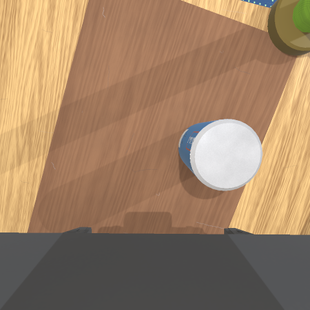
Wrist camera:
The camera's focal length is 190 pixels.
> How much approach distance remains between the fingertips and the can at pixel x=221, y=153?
0.076 m.
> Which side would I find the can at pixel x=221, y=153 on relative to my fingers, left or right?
Right.
